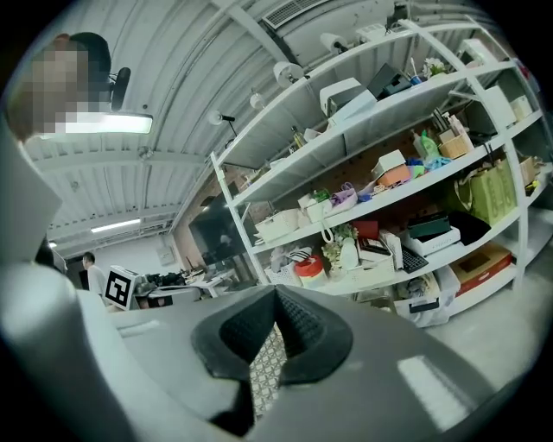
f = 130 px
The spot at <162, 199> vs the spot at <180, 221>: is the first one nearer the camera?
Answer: yes
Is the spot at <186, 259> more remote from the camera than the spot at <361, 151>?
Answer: yes
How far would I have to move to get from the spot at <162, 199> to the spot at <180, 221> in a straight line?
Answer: Just about 0.93 m.
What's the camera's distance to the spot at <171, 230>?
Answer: Approximately 3.74 m.
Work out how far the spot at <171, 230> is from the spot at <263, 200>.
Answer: Around 4.24 m.
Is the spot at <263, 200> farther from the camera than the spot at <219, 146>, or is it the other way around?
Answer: My answer is the spot at <219, 146>.
